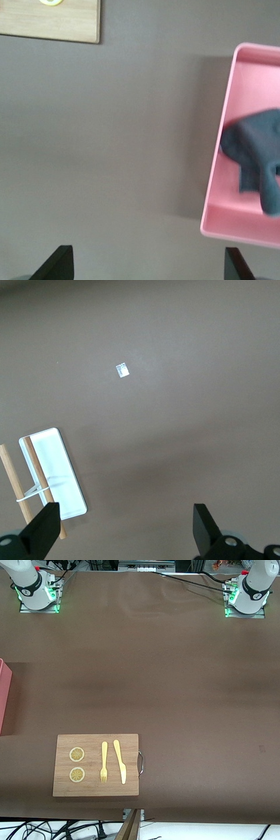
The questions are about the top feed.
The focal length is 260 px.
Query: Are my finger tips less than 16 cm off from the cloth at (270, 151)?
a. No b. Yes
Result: a. No
